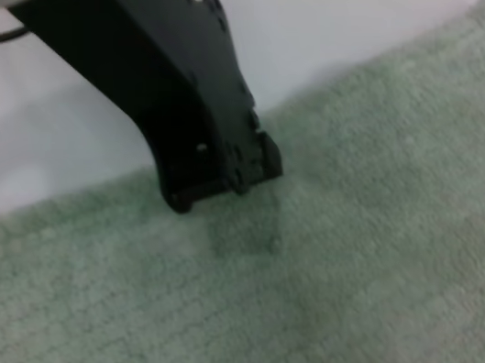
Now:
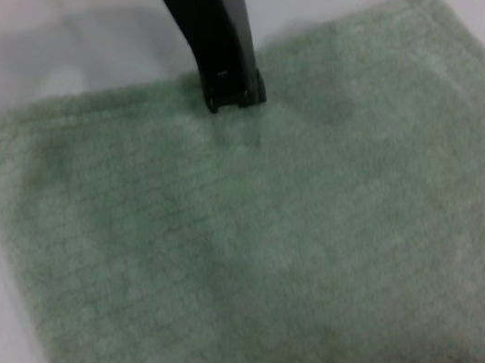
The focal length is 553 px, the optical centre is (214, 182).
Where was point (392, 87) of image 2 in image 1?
[467, 140]
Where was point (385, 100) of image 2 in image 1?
[458, 160]
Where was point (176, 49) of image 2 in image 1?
hidden
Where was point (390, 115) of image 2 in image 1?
[468, 181]
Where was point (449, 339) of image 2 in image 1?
out of view
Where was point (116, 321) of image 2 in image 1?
out of view
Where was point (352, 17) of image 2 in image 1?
[396, 51]
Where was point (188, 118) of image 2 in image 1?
[167, 223]
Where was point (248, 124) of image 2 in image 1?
[255, 221]
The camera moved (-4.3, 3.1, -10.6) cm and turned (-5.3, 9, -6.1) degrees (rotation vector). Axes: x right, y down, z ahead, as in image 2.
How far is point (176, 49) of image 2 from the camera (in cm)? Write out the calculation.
In image 1: hidden, so can't triangulate
Depth ≈ 37.8 cm
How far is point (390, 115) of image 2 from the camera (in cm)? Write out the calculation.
In image 1: (468, 181)
Lens distortion: small
Corrected for the turn = (468, 181) rotated by (5.3, -9, 6.1) degrees = (371, 152)
Parallax in y = 152 - 115 = 37 px
Pixels from centre = 152 - 182 = -30 px
Depth = (focal length × move down - pixels from centre × move ahead) / parallax = (553 × 3.1 - (-30) × (-10.6)) / 37 = (1714.3 - 318) / 37 = 1396.3 / 37 = 37.7 cm
